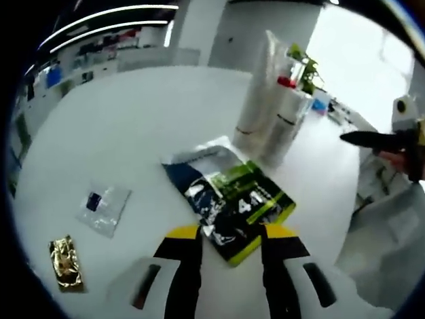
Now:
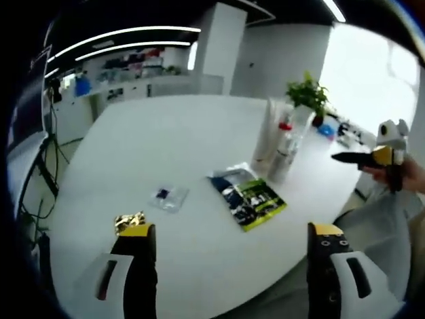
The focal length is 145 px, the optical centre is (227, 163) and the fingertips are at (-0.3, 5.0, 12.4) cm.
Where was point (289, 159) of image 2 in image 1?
[295, 130]
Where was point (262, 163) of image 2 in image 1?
[250, 137]
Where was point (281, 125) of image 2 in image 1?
[281, 81]
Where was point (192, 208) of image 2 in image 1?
[134, 225]
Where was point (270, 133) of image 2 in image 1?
[266, 90]
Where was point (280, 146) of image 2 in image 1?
[283, 109]
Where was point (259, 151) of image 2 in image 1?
[247, 118]
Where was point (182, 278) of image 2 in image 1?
out of view
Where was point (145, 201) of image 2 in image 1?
[74, 213]
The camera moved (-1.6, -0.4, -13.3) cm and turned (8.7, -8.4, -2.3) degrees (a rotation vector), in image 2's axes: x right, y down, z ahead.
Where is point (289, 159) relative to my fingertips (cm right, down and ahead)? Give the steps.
Match in image 1: (295, 130)
Lens distortion: small
Corrected for the turn = (295, 130) rotated by (-8.7, 8.4, 2.3) degrees = (322, 154)
Disparity in x = 322 - 289 = 33 px
Pixels from centre = 322 - 227 = 95 px
Depth = (focal length * move right - pixels from centre * move ahead) / disparity = (145 * (-1.6) - 95 * (-13.3)) / 33 = (-232 - (-1263.5)) / 33 = 1031.5 / 33 = 31.3 cm
Right of the camera ≈ 14.4 cm
Down from the camera ≈ -1.0 cm
From the fingertips = (right, down, depth) - fingertips = (14.4, -1.0, 31.3) - (-0.3, 5.0, 12.4) = (14.7, -6.0, 18.9) cm
Is that point where the fingertips would close? no
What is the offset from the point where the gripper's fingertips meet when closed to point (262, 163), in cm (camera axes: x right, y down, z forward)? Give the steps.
Match in image 1: (250, 137)
Lens distortion: small
Corrected for the turn = (250, 137) rotated by (-8.7, 8.4, 2.3) degrees = (273, 160)
Disparity in x = 273 - 262 = 11 px
Pixels from centre = 273 - 227 = 46 px
Depth = (focal length * move right - pixels from centre * move ahead) / disparity = (145 * (-1.6) - 46 * (-13.3)) / 11 = (-232 - (-611.8)) / 11 = 379.8 / 11 = 34.5 cm
Right of the camera ≈ 8.6 cm
Down from the camera ≈ -0.1 cm
From the fingertips = (right, down, depth) - fingertips = (8.6, -0.1, 34.5) - (-0.3, 5.0, 12.4) = (8.9, -5.1, 22.1) cm
Is that point where the fingertips would close? no
